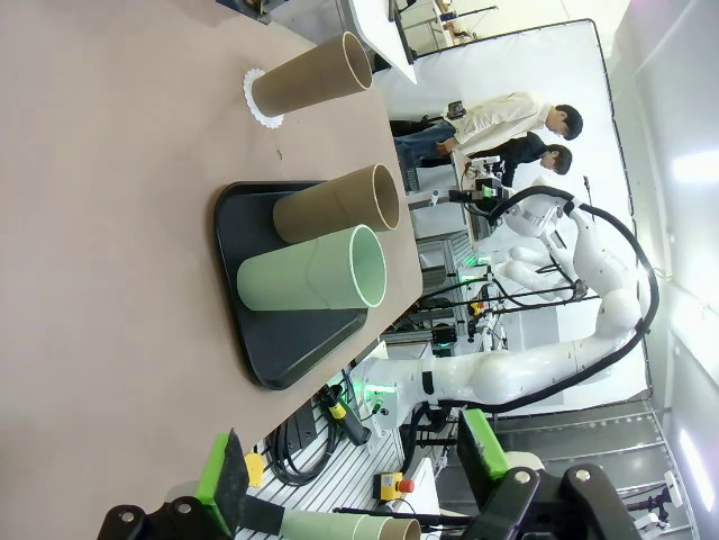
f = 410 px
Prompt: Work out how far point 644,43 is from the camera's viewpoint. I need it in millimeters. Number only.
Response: 2308

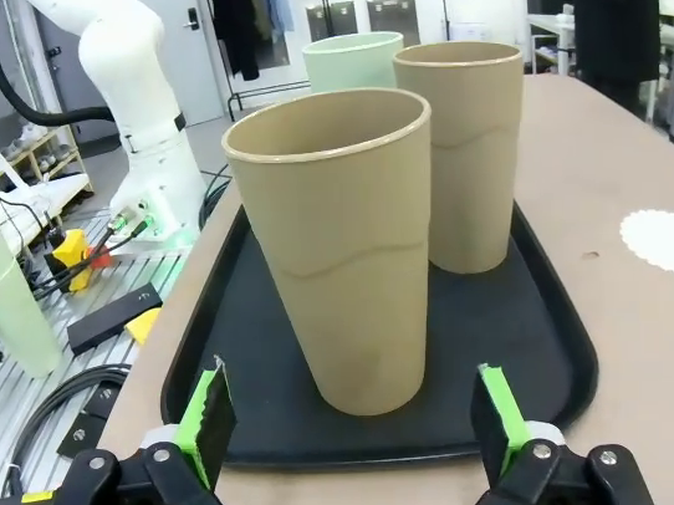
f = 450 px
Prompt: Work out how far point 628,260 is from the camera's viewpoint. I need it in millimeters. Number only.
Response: 305

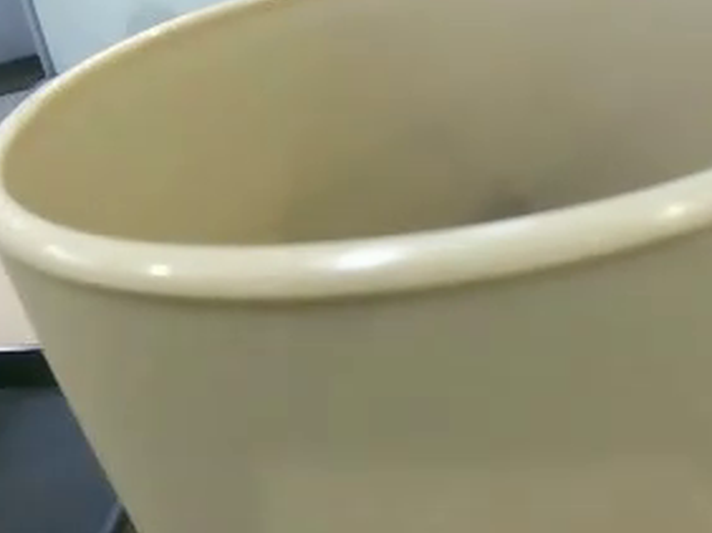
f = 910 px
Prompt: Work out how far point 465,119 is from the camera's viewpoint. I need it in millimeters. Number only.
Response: 115

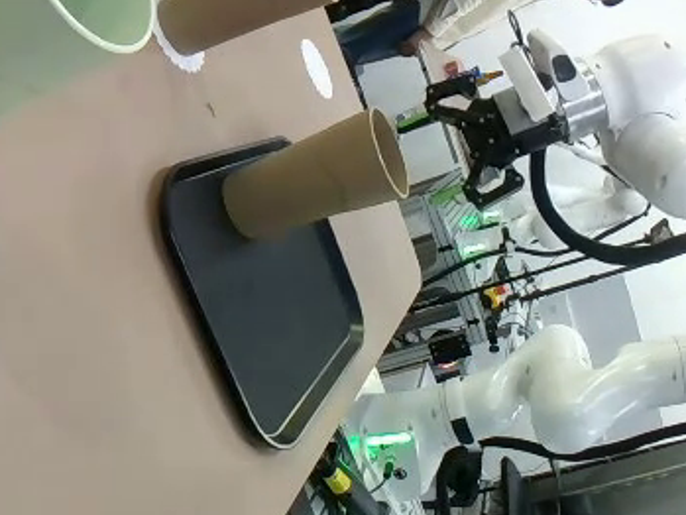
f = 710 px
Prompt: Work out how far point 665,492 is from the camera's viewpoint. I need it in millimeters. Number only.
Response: 3577

